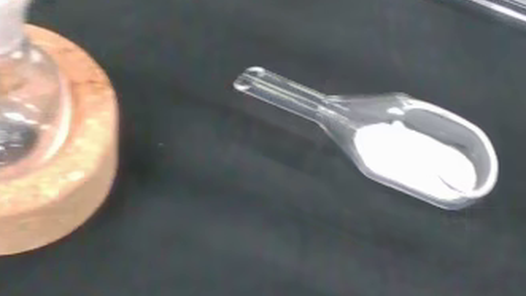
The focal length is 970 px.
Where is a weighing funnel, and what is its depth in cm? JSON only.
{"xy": [388, 136], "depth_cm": 38.1}
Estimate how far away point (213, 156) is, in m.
0.367
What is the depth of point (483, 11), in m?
0.436
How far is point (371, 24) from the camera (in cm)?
41.7
